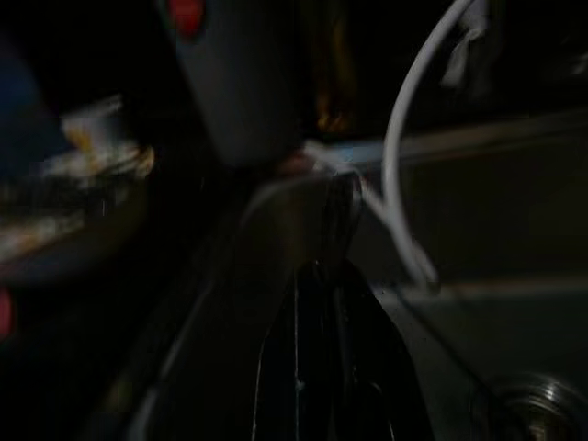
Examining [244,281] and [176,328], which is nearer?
[176,328]

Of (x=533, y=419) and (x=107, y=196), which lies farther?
(x=533, y=419)

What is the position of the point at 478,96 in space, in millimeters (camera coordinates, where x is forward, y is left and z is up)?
(389, -196, 122)

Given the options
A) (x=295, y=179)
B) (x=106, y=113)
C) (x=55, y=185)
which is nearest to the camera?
(x=55, y=185)

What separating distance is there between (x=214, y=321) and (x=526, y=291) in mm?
346

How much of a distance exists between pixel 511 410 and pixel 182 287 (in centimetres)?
32.1

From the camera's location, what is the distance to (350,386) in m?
0.07

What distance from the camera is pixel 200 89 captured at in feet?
1.25

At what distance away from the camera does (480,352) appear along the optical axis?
38.0 cm

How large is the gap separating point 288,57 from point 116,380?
321 mm

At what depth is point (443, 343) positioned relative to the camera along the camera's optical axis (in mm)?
393

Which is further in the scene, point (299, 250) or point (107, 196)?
point (299, 250)

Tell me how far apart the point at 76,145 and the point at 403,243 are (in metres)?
0.45

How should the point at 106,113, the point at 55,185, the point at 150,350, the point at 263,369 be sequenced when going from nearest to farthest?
the point at 263,369 < the point at 150,350 < the point at 55,185 < the point at 106,113

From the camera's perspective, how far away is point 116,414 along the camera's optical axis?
19.2 cm

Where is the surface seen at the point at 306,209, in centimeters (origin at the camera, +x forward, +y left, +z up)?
(40.9, -1.5, 0.3)

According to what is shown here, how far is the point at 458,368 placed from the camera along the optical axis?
0.37m

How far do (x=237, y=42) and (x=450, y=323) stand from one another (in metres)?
0.37

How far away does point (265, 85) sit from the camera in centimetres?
37.2

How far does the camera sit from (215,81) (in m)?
0.37

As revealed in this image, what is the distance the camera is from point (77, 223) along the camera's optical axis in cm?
23.9

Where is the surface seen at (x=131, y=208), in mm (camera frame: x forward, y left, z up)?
(271, 119, 3)

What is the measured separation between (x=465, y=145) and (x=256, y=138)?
8.45 inches
